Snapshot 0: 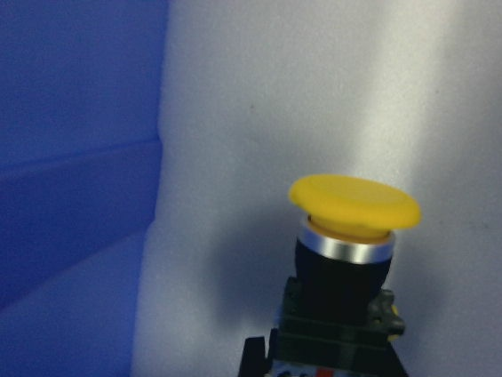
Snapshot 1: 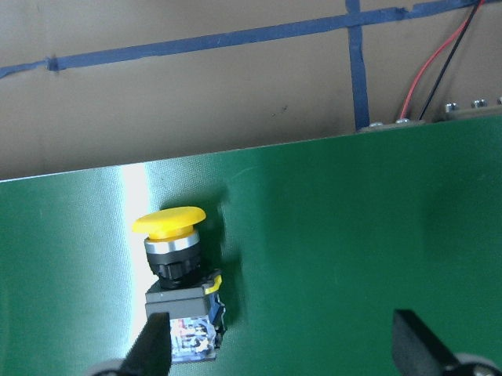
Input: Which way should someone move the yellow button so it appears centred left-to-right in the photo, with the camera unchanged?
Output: Right.
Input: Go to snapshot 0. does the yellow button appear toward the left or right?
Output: Right.
